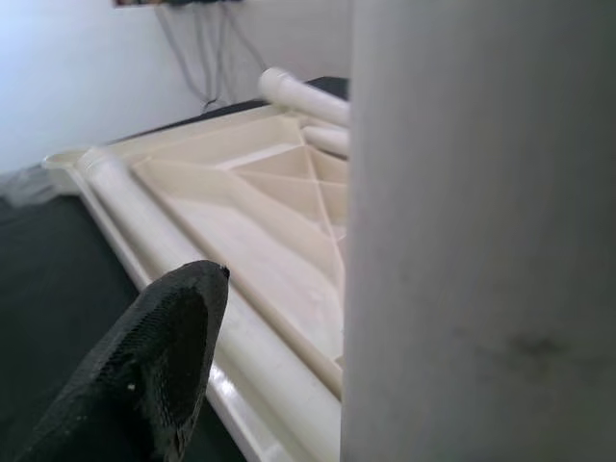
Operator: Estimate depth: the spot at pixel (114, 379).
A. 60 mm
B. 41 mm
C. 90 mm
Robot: A. 60 mm
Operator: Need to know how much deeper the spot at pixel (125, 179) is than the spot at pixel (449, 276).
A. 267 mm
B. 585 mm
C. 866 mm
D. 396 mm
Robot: A. 267 mm
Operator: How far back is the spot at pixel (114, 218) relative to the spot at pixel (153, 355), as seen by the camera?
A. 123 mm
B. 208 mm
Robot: B. 208 mm
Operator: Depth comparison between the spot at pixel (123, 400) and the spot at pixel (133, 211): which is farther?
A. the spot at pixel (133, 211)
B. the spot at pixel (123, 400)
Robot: A. the spot at pixel (133, 211)
